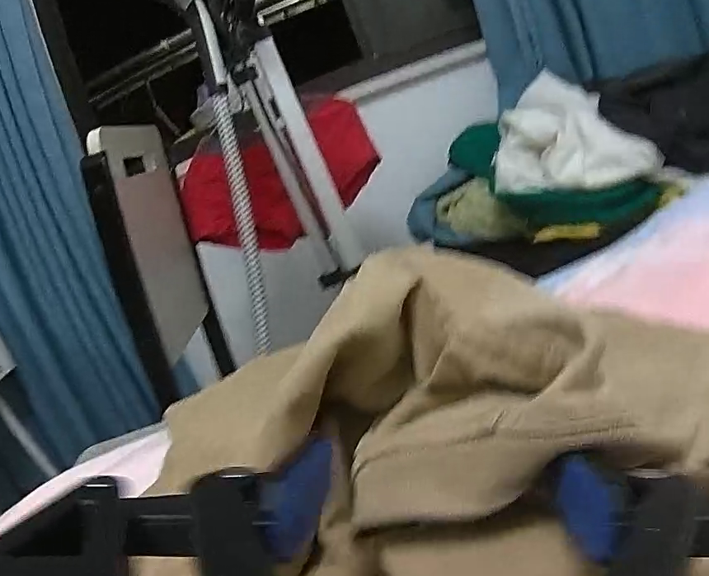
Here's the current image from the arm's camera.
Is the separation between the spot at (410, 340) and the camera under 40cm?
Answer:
Yes.
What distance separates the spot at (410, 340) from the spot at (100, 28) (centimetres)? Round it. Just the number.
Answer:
198
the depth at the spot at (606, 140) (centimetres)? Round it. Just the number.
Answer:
100
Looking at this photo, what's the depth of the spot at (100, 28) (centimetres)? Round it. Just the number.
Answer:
175
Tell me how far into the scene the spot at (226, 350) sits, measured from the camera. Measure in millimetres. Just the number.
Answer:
1175
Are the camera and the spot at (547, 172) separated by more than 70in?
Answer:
No.
